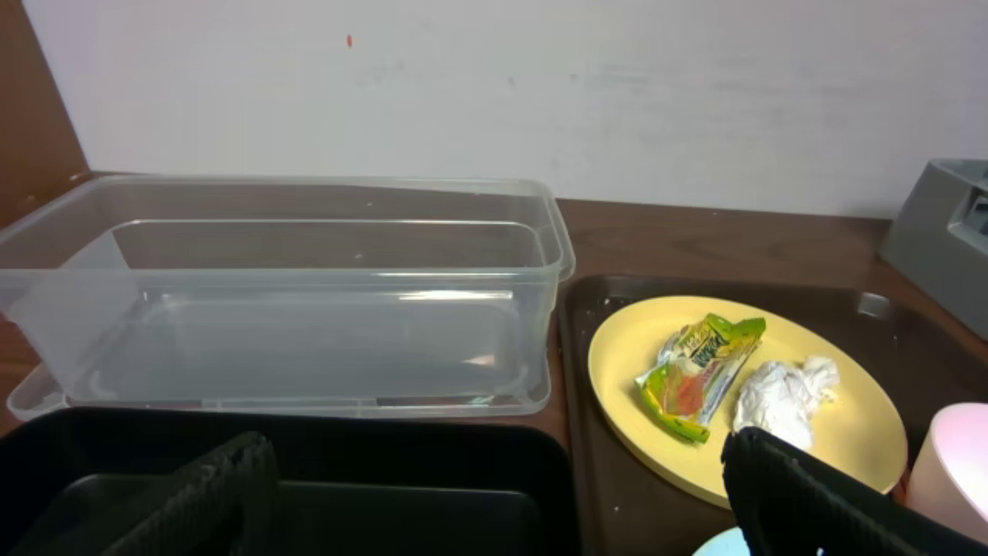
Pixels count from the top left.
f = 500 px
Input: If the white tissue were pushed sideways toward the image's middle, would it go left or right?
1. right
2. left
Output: 2
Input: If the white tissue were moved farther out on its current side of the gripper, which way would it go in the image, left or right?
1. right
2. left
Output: 1
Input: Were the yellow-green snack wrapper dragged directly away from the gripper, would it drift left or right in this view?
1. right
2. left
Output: 1
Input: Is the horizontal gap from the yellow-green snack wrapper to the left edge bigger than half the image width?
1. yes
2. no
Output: 1
